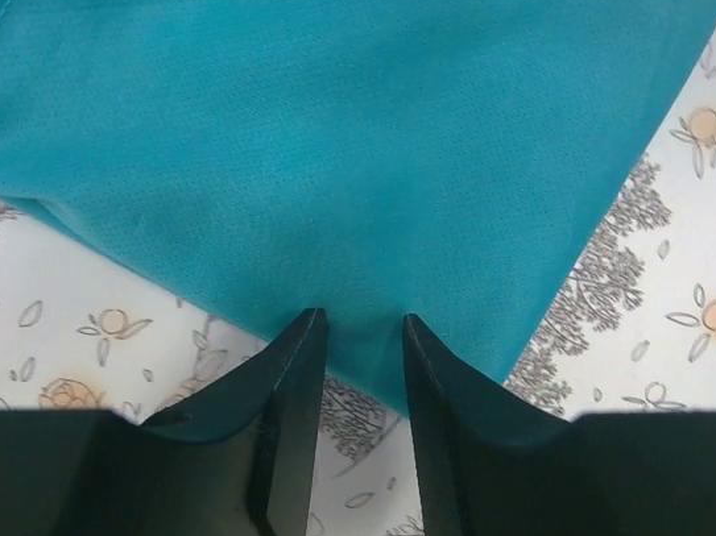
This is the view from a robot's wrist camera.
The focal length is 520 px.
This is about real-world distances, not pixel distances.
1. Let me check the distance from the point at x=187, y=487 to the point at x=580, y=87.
15.0 centimetres
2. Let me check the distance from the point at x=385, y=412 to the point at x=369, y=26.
11.4 centimetres
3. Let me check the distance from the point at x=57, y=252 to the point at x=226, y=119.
6.2 centimetres
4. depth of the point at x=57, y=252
14.9 centimetres
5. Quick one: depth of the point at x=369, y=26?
14.6 centimetres
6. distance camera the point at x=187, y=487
4.8 centimetres
